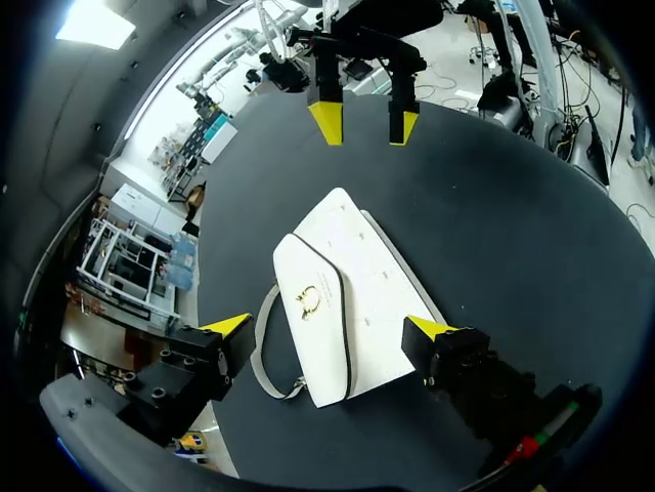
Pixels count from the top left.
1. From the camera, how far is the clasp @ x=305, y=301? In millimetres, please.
It's 214 mm away.
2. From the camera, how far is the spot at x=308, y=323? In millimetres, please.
It's 201 mm away.
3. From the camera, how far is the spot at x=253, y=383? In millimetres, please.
It's 275 mm away.
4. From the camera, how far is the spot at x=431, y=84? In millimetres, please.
It's 1477 mm away.
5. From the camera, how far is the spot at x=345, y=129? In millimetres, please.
It's 413 mm away.
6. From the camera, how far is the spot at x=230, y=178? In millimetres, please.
It's 782 mm away.
